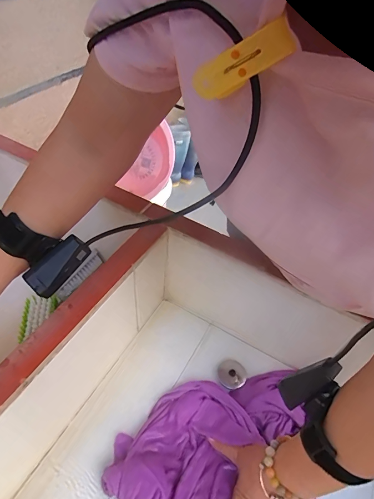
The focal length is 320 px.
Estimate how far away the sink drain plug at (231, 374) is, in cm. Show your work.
Endpoints: (231, 359), (231, 390)
True size ≈ 5.0 cm
Size in pixels = 390 - 359 = 31 px
Distance = focal length × true size / size in pixels = 320 × 5.0 / 31 = 51.6 cm
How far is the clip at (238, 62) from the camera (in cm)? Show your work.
Endpoints: (196, 92), (292, 31)
True size ≈ 6.3 cm
Size in pixels = √((292 - 196)² + (92 - 31)²) = 114 px
Distance = focal length × true size / size in pixels = 320 × 6.3 / 114 = 17.7 cm
